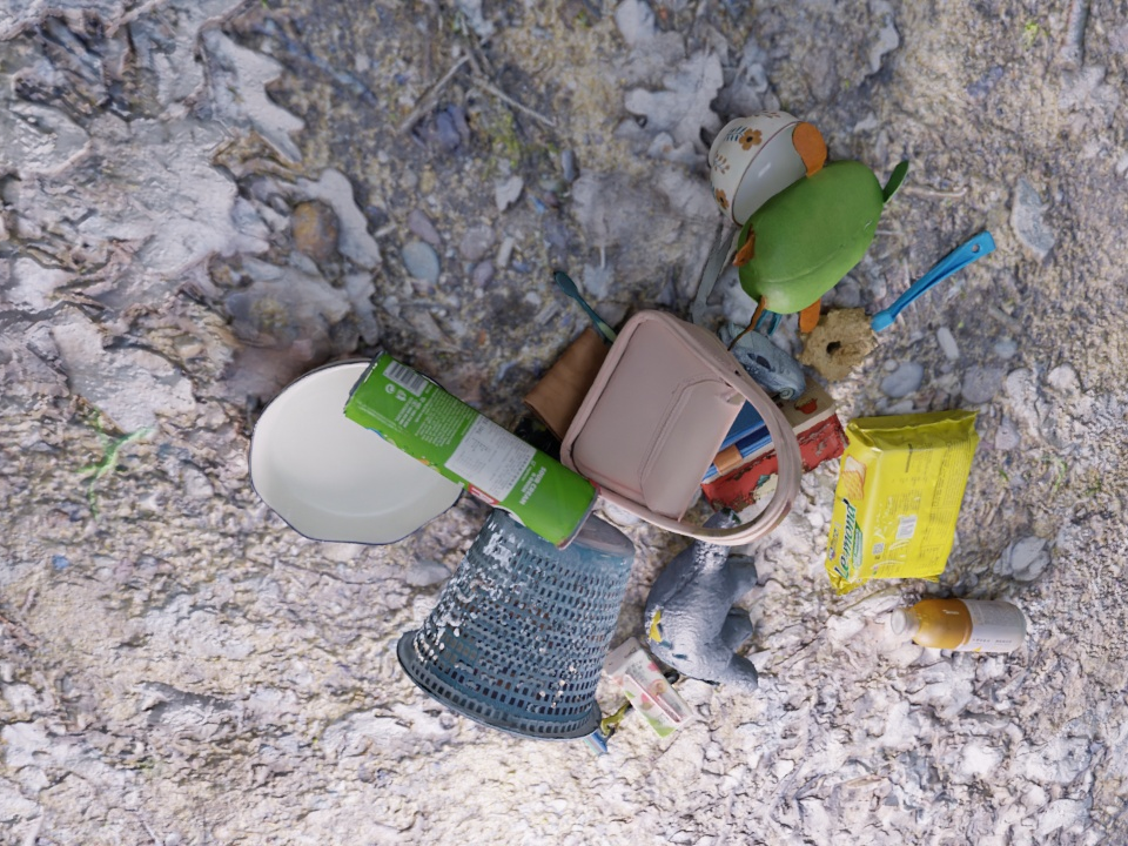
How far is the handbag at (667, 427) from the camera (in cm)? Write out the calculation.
Opposite edges: (590, 383), (799, 491)
Actual span across the line of sight ≈ 22.3 cm
Apparent span = √((799 - 590)² + (491 - 383)²) = 235 px
Focal length ≈ 1080 px
Depth = focal length · actual span / apparent span = 1080 · 22.3 / 235 = 102.5 cm
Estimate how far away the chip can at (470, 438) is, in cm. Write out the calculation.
Opposite edges: (357, 379), (584, 520)
Actual span across the line of sight ≈ 24.3 cm
Apparent span = √((584 - 357)² + (520 - 379)²) = 267 px
Depth = focal length · actual span / apparent span = 1080 · 24.3 / 267 = 98.3 cm
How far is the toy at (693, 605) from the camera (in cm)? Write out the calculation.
Opposite edges: (703, 541), (703, 681)
Actual span across the line of sight ≈ 16.1 cm
Apparent span = 681 - 541 = 140 px
Depth = focal length · actual span / apparent span = 1080 · 16.1 / 140 = 124.2 cm
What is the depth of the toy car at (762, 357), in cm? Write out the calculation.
Opposite edges: (725, 323), (801, 395)
Actual span across the line of sight ≈ 11.0 cm
Apparent span = √((801 - 725)² + (395 - 323)²) = 105 px
Depth = focal length · actual span / apparent span = 1080 · 11.0 / 105 = 113.1 cm
